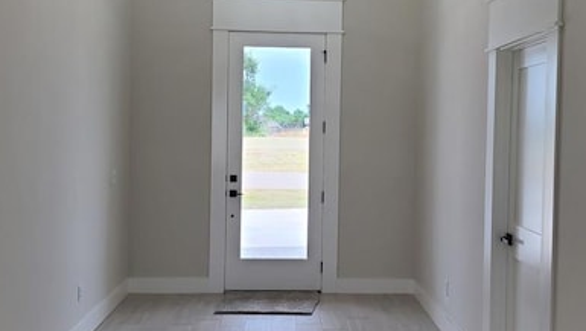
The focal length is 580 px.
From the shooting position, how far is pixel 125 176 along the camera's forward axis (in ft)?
17.9

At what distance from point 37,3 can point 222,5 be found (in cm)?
234

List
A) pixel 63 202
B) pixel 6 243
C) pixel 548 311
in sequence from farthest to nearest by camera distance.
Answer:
pixel 63 202
pixel 6 243
pixel 548 311

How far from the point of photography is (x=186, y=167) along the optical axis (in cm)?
562

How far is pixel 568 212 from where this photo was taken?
2452mm

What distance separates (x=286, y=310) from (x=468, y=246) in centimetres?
183

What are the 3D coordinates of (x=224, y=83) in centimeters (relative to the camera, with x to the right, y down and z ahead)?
(-65, -79, 559)

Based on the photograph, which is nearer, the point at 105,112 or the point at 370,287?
the point at 105,112

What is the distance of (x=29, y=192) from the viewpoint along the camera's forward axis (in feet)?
11.0

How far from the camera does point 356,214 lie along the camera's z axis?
5694 millimetres

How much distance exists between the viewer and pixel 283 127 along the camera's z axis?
5664 millimetres

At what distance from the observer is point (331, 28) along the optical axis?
18.3 feet

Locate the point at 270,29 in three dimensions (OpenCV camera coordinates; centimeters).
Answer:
(-22, -130, 556)

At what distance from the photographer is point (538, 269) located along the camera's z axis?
3.06 m

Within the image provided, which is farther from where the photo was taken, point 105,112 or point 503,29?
point 105,112

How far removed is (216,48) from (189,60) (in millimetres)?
287

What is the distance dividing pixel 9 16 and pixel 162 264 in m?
3.12

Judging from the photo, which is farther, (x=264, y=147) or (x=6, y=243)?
(x=264, y=147)

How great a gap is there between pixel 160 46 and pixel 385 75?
2.18 meters

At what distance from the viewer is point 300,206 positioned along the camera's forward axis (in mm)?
5708

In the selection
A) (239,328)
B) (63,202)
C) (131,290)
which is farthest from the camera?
(131,290)

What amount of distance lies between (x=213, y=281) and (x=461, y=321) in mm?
2483

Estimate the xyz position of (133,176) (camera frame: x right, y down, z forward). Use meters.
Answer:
(-1.52, 0.10, 5.62)
